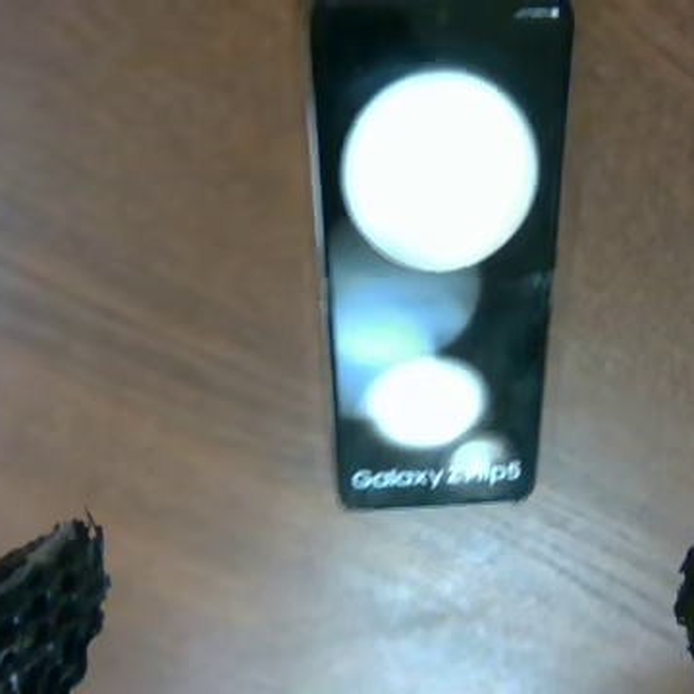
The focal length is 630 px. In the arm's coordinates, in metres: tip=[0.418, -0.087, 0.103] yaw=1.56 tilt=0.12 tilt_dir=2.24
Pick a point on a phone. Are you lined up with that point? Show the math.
Phone: pixel (434, 270)
Where the gripper would land: (372, 327)
Offset right in the picture ≈ 0.019 m
Offset up in the picture ≈ 0.018 m
Picture right, in the arm's axes = (cos(yaw), sin(yaw)) = (cos(1.56), sin(1.56)) = (0.011, 1.000)
Picture up, in the arm's axes = (-sin(yaw), cos(yaw)) = (-1.000, 0.011)
Move = offset right × picture right + offset up × picture up = 0.019 × (0.011, 1.000) + 0.018 × (-1.000, 0.011) = (-0.018, 0.019) m
Goal = tip + move = (0.418, -0.087) + (-0.018, 0.019) = (0.400, -0.068) m
Length of the move = √((-0.018)² + 0.019²) = 0.026 m
Lined up (within 0.02 m)? 0.026 ≥ 0.02, so no
